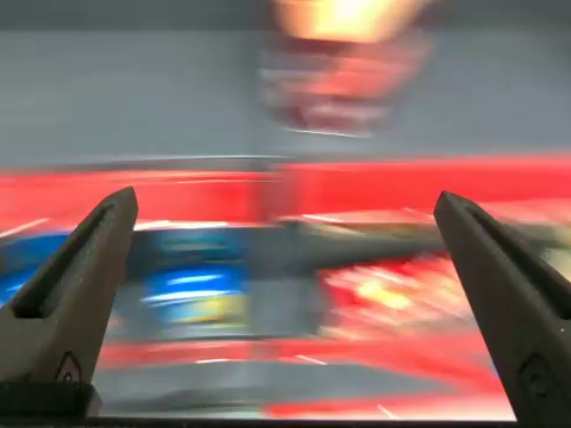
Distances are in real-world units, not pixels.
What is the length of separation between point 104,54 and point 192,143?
12.4cm

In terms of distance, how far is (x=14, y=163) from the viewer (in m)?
0.23

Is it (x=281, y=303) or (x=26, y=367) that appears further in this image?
(x=281, y=303)

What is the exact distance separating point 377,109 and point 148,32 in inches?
7.69

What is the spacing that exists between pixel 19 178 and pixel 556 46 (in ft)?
1.29

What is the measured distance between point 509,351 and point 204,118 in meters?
0.22

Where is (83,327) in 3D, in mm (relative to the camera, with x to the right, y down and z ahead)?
(-45, 25, 84)

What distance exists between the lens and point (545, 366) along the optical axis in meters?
0.08

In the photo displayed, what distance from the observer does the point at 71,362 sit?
0.08m

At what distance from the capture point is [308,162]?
0.775ft

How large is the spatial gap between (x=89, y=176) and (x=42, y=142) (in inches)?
1.73

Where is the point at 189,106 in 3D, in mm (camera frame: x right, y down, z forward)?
(-66, -73, 261)

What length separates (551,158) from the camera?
246 millimetres

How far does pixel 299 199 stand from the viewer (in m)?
0.25

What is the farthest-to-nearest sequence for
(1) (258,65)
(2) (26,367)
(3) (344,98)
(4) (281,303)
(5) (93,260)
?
(4) (281,303), (1) (258,65), (3) (344,98), (5) (93,260), (2) (26,367)

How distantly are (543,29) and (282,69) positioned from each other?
0.21 m

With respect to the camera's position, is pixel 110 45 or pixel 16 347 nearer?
pixel 16 347

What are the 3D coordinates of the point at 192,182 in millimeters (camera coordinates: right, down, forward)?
(-57, -19, 235)

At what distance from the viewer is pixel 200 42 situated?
0.992 feet

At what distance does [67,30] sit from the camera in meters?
0.31

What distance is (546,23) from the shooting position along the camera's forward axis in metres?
0.33

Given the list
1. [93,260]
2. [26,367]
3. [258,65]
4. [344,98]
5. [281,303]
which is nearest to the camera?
[26,367]
